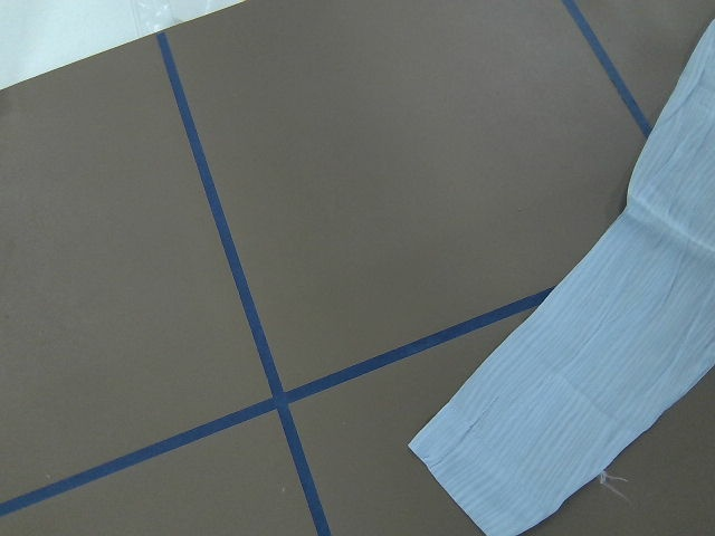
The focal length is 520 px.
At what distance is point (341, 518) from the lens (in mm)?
412

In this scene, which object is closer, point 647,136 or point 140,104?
point 647,136

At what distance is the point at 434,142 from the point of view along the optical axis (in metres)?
0.49

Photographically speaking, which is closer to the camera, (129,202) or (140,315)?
(140,315)

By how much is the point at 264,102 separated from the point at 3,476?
1.332 ft

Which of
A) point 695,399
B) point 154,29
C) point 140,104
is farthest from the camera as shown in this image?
point 154,29

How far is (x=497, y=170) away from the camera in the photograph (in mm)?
483

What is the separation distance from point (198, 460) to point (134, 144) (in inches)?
12.04

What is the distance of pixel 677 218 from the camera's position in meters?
0.46

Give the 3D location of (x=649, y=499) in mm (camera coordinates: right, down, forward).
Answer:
(227, 178, 403)

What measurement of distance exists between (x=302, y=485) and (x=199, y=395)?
0.376 feet

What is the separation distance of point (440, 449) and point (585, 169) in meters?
0.28

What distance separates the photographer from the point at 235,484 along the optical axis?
0.42 m

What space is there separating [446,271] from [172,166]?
28.0cm

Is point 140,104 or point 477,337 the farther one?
point 140,104

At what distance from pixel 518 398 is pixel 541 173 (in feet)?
0.67

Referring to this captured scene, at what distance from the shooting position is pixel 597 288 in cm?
44.8

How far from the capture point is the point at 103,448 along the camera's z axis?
0.44 meters

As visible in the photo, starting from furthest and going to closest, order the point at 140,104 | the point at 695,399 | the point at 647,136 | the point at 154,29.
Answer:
1. the point at 154,29
2. the point at 140,104
3. the point at 647,136
4. the point at 695,399

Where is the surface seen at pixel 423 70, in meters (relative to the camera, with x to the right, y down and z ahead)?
(0.065, -0.199, 0.515)

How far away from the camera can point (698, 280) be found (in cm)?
44.5

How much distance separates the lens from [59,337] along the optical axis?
46.4 cm

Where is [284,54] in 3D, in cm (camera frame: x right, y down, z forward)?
(-7.5, -22.1, 52.9)
